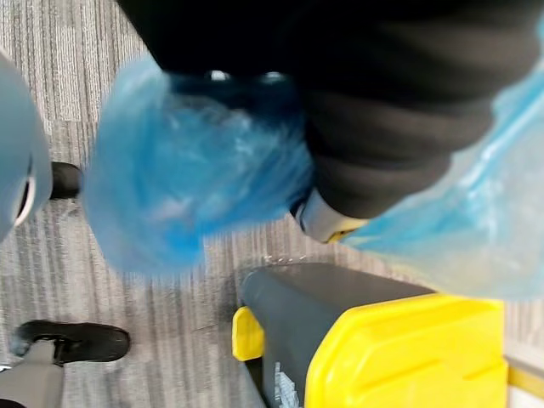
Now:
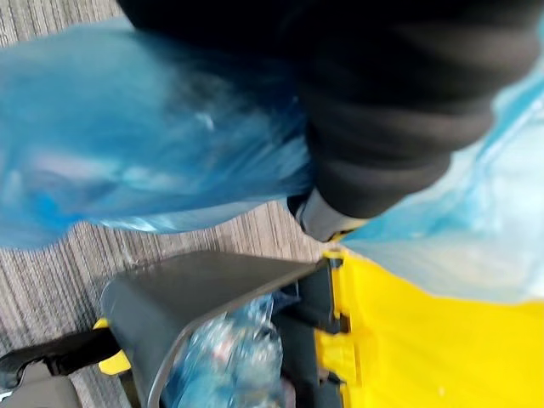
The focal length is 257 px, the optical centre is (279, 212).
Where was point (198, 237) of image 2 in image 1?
[319, 250]
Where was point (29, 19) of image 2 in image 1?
hidden
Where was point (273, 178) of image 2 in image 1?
moved
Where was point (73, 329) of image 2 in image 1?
[220, 305]
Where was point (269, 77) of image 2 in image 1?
moved
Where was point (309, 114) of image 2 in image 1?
on the gripper
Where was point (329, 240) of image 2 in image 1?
on the gripper
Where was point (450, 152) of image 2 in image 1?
on the gripper
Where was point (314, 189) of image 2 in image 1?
on the gripper
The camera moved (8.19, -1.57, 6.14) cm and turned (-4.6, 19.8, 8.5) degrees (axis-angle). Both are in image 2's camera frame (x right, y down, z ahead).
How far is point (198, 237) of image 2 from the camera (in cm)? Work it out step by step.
In image 1: (319, 250)
Lens distortion: small
Corrected for the turn = (319, 250) rotated by (4.6, -19.8, -8.5) degrees = (233, 229)
Parallax in x = 233 - 198 = 35 px
Pixels from centre = 233 - 279 = -46 px
Depth = (focal length × move right - pixels from centre × move ahead) / parallax = (257 × 8.19 - (-46) × 6.14) / 35 = (2104.83 - (-282.44)) / 35 = 2387.27 / 35 = 68.2 cm
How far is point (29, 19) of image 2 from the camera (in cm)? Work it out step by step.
In image 1: hidden, so can't triangulate
Depth ≈ 43.9 cm
